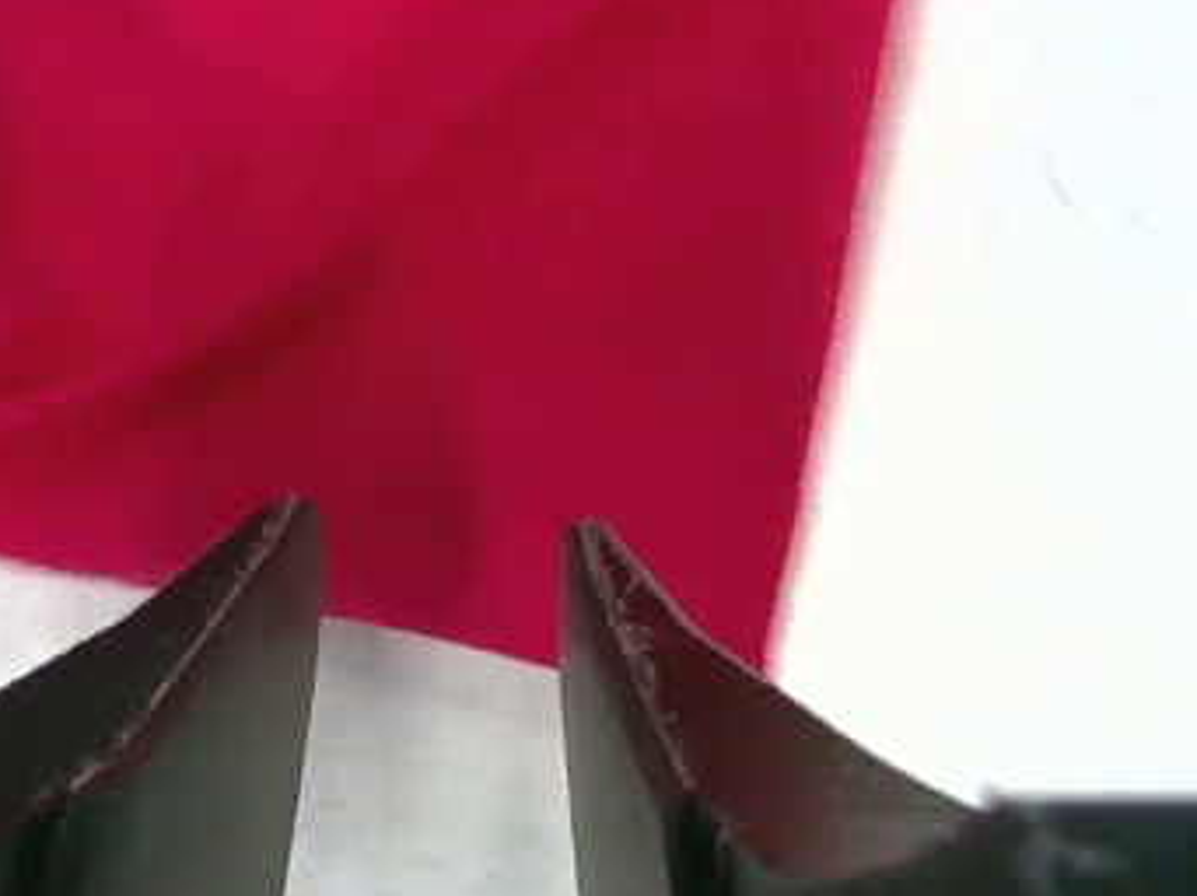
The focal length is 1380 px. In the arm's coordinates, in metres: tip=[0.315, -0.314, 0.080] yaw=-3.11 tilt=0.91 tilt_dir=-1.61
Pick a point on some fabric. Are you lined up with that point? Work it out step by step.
Fabric: at (194, 40)
Going straight down, the gripper lands at: (418, 513)
Gap right in the image ≈ -0.033 m
Gap up in the image ≈ 0.067 m
Image right, in the arm's axes = (cos(yaw), sin(yaw)) = (cos(-3.11), sin(-3.11)) = (-1.000, -0.032)
Image up, in the arm's axes = (-sin(yaw), cos(yaw)) = (0.032, -1.000)
Move = gap right · image right + gap up · image up = -0.033 · (-1.000, -0.032) + 0.067 · (0.032, -1.000) = (0.035, -0.066) m
Target = tip + move = (0.315, -0.314) + (0.035, -0.066) = (0.350, -0.380) m
Length of the move = √(0.035² + (-0.066)²) = 0.075 m
Lined up (within 0.02 m)? 0.075 ≥ 0.02, so no
